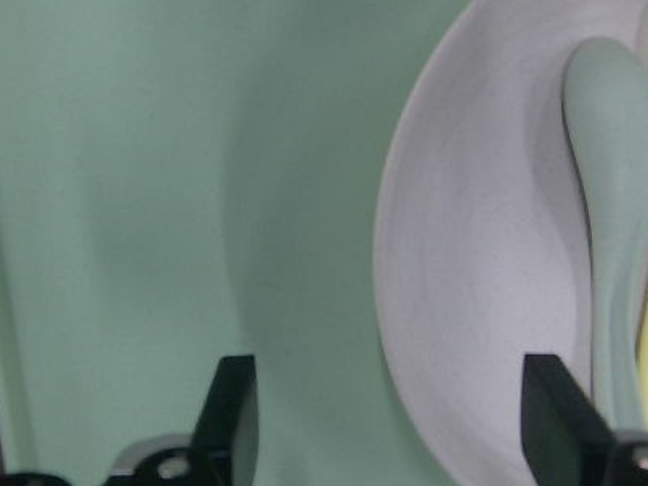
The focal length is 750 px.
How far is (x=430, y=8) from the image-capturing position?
0.677 ft

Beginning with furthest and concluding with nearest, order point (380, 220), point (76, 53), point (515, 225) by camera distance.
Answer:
point (515, 225) → point (380, 220) → point (76, 53)

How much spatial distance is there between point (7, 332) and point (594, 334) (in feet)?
0.55

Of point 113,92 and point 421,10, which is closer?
point 113,92

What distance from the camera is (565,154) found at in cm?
22.0

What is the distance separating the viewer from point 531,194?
219 millimetres

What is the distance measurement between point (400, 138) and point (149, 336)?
0.08 m

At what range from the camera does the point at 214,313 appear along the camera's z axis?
19.6 centimetres

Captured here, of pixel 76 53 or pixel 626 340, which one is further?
pixel 626 340

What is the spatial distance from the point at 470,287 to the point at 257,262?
0.206ft

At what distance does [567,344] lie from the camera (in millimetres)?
229

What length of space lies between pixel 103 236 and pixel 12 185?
24 mm

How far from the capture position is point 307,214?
0.20m

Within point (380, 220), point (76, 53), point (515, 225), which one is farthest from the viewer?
point (515, 225)

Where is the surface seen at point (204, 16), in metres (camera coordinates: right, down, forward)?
(-0.030, -0.057, 0.186)

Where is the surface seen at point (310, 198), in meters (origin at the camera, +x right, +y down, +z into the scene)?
(-0.004, -0.012, 0.202)

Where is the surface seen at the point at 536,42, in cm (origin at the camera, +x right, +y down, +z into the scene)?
(5.9, -5.6, 20.6)

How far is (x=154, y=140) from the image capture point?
7.30 inches

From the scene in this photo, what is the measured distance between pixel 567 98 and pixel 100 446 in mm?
159

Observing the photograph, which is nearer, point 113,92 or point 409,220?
point 113,92

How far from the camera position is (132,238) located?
0.612 ft

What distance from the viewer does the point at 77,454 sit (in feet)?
0.62
